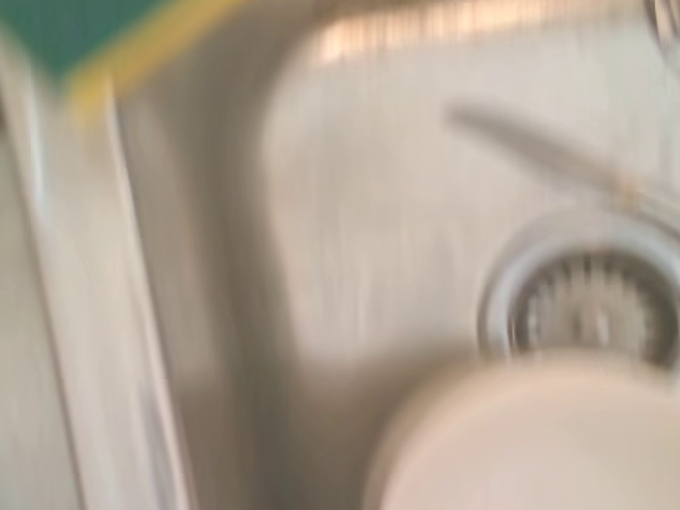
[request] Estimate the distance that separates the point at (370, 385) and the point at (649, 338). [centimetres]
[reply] 13.8 cm.
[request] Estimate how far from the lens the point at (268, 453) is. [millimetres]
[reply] 432 mm.
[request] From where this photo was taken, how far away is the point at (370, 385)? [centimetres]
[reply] 43.3 cm.
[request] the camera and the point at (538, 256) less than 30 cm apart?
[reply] No.
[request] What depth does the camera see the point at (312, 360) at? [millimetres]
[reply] 431 mm.
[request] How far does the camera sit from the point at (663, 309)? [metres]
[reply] 0.435 m.
